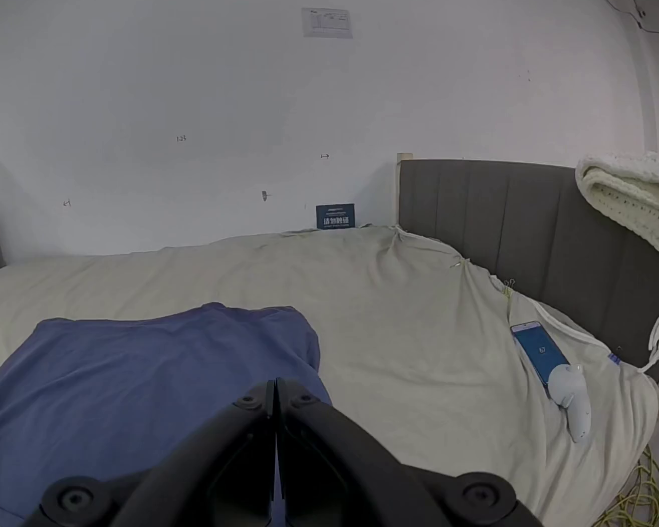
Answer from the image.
How far is the spot at (126, 418) from where the picture was taken (inches)? Number only.

10.9

How far is the spot at (130, 385) from where the picture was taken (inches)? Number only.

12.9

How far is the spot at (323, 338) from where the picture was taken (inches)? Number only.

19.1

How far is the spot at (416, 331) from where the picture was taken (inches)? Number only.

19.5

